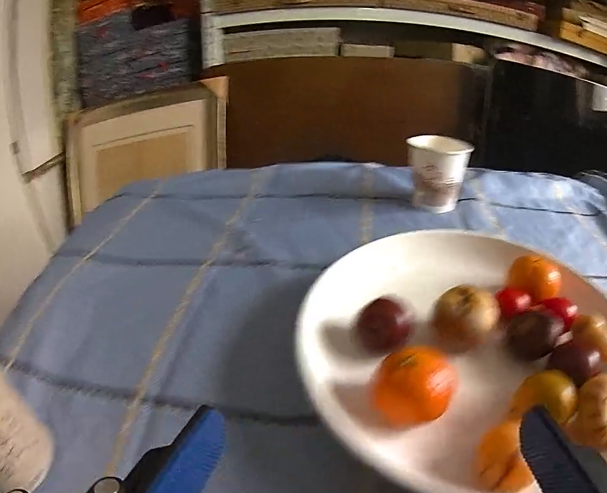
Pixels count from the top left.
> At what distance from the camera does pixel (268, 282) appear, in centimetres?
About 33.9 cm.
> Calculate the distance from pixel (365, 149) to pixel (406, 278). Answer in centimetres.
About 102.0 cm.
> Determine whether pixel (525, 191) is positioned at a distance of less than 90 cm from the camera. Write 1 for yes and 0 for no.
1
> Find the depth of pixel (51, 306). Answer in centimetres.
About 32.2 cm.
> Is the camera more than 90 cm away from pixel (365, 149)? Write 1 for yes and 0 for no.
1
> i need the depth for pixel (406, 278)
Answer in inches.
About 12.2 in.
